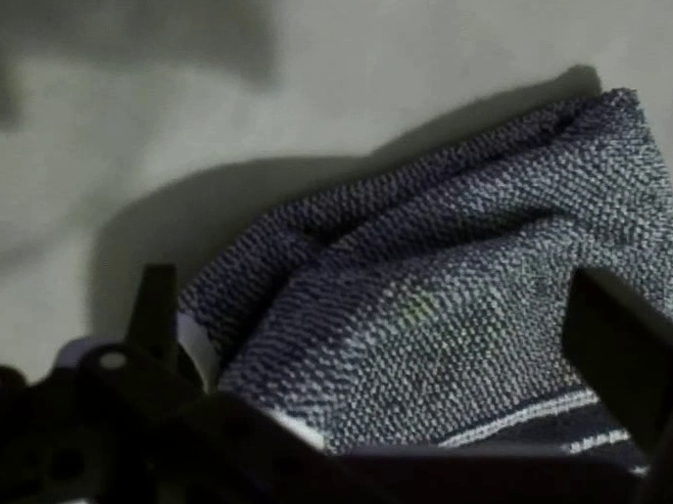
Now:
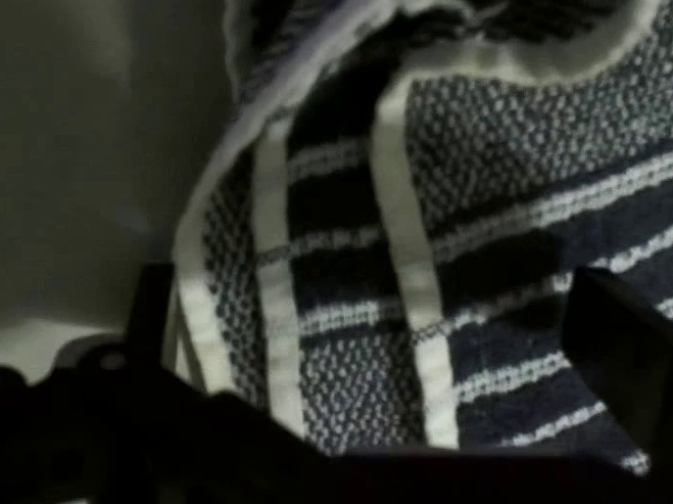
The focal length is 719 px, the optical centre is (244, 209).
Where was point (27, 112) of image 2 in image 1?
hidden
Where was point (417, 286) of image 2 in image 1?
out of view
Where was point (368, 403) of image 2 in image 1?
out of view
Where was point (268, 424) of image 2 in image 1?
on the gripper
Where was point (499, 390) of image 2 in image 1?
out of view
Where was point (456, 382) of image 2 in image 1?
out of view
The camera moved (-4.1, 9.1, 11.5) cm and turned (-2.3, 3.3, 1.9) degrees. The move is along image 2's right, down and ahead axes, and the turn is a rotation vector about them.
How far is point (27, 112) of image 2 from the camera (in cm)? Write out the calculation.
Match in image 1: hidden, so can't triangulate
Depth ≈ 14.6 cm
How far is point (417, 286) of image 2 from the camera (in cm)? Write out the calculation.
Match in image 1: out of view, so can't triangulate
Depth ≈ 15.7 cm
